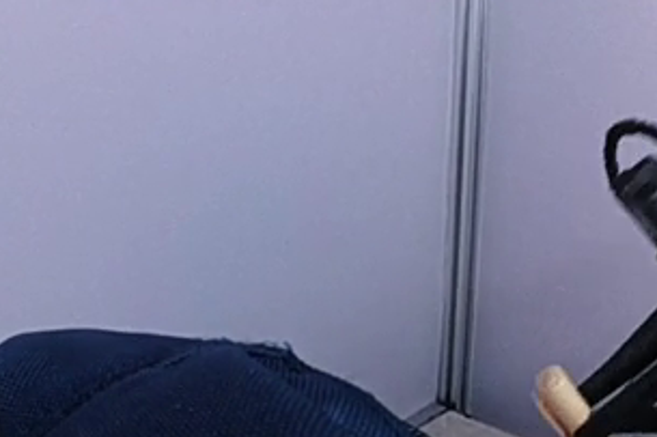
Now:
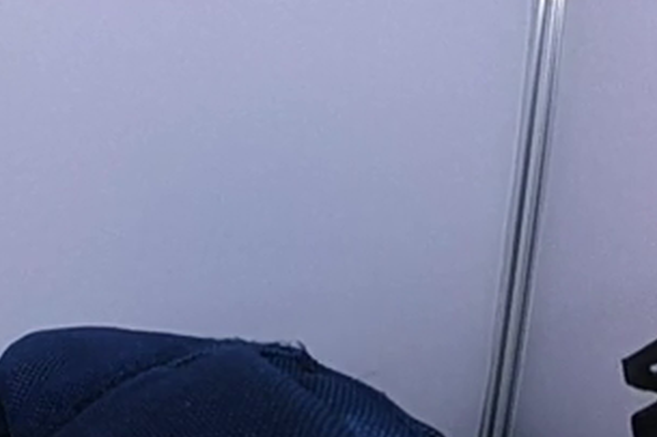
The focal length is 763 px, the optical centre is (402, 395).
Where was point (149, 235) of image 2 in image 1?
[70, 221]
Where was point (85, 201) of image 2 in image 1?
out of view
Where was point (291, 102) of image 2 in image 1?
[206, 70]
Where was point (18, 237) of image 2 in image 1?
out of view
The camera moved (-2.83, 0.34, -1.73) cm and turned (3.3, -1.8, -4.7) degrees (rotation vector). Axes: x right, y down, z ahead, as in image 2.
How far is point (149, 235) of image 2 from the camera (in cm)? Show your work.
In image 1: (70, 221)
Lens distortion: too large to triangulate
Depth ≈ 57.1 cm
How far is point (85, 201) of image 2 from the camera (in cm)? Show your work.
In image 1: out of view, so can't triangulate
Depth ≈ 51.8 cm
